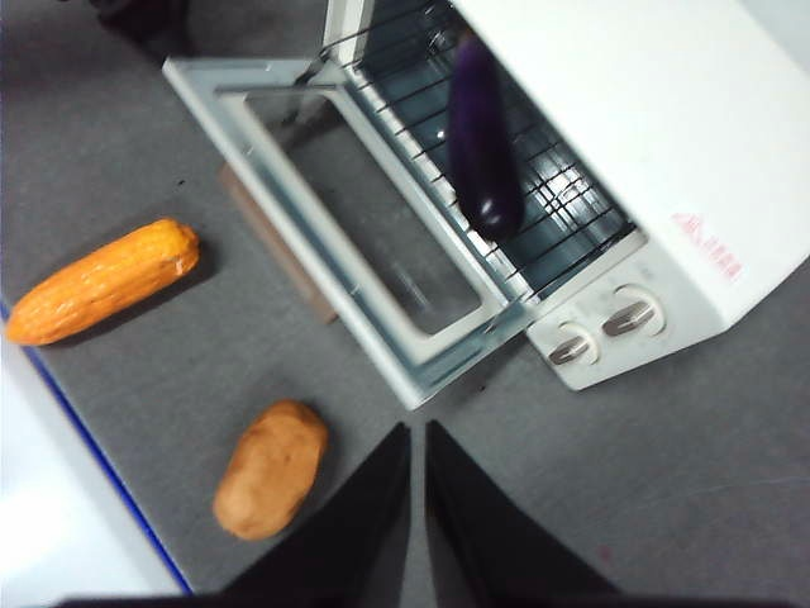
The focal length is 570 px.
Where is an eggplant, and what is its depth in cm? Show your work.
Pixel: (485, 177)
Opposite edges: (448, 143), (506, 132)
Span in pixels = sqrt((506 - 448)^2 + (143 - 132)^2) = 59 px
Real span: about 4.4 cm
Distance from the camera = focal length * real span / span in pixels = 570 * 4.4 / 59 = 42.5 cm
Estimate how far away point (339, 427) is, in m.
0.439
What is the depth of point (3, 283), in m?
0.412
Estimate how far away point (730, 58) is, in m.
0.378
